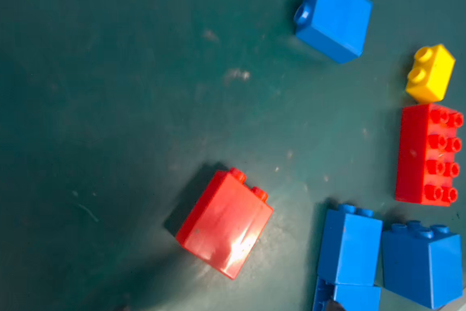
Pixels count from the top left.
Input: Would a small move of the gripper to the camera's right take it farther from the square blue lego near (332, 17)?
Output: no
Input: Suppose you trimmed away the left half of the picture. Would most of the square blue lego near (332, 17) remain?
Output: yes
